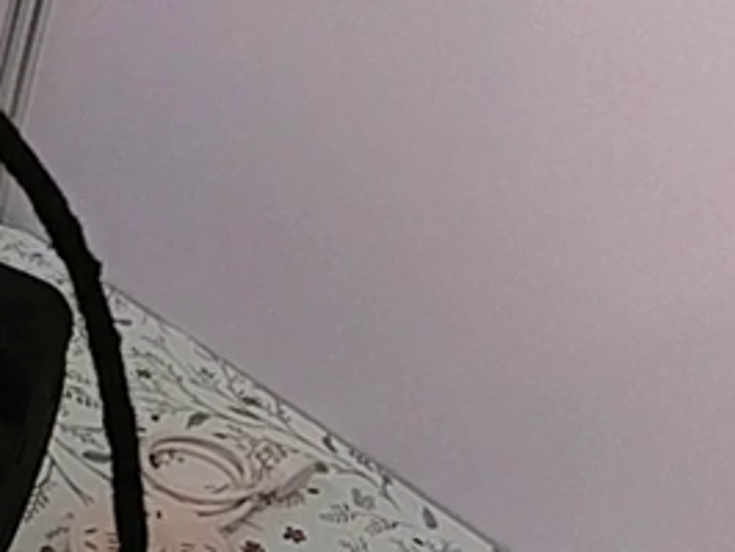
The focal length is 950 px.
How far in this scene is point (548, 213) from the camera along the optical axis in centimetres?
66.2

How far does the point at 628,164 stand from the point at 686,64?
0.079 m

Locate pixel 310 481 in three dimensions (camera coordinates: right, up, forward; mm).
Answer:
(-43, -156, 704)

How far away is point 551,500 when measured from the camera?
684 millimetres

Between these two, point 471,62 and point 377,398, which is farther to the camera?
point 377,398

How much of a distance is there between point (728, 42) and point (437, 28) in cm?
21.3

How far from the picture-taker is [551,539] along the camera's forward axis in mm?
685

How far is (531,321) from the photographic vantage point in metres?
0.678

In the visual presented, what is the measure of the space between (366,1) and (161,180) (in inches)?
10.24

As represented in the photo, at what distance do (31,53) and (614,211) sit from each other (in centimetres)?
60.6

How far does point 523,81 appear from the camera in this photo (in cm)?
65.9

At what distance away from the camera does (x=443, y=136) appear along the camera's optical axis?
69.7 cm

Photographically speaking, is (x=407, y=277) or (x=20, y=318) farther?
(x=407, y=277)

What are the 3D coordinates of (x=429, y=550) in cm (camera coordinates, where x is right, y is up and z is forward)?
(4.8, -20.1, 67.3)

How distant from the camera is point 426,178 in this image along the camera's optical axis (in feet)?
2.327

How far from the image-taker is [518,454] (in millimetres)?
694

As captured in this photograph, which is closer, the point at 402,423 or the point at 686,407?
the point at 686,407

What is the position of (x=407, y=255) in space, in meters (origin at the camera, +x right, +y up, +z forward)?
(0.031, 0.016, 0.724)

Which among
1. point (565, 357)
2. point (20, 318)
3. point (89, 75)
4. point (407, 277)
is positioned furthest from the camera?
point (89, 75)

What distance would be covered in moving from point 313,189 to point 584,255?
0.230 metres

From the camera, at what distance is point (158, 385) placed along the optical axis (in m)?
0.756

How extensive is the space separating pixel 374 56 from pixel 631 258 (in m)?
0.248

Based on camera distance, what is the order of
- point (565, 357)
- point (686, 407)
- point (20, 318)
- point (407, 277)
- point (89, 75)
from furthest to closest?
point (89, 75)
point (407, 277)
point (565, 357)
point (686, 407)
point (20, 318)
